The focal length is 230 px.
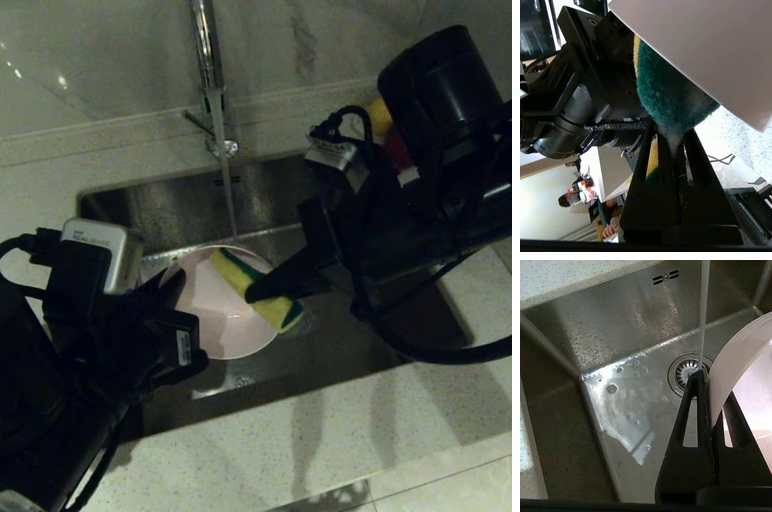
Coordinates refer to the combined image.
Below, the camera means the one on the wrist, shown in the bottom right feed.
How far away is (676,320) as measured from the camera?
50.3 cm

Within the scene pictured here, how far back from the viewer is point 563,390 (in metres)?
0.432

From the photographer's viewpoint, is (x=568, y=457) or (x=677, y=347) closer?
(x=568, y=457)

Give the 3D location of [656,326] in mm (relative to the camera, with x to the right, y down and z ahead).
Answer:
(24, -128, 496)

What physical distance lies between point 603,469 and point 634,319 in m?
0.291

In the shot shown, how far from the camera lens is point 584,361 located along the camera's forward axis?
0.504 metres

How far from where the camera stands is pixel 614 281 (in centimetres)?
37.4

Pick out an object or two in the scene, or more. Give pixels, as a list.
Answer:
- round drain strainer (684, 373)

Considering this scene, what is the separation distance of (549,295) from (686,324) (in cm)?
28.5

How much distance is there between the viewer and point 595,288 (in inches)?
14.67

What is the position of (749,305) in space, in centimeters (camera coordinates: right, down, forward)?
(25.6, -20.3, 53.5)

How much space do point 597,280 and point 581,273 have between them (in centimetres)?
2.8

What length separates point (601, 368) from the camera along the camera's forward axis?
0.538m

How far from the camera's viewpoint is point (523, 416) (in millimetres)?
278

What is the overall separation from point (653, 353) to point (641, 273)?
0.195 meters

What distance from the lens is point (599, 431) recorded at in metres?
0.482
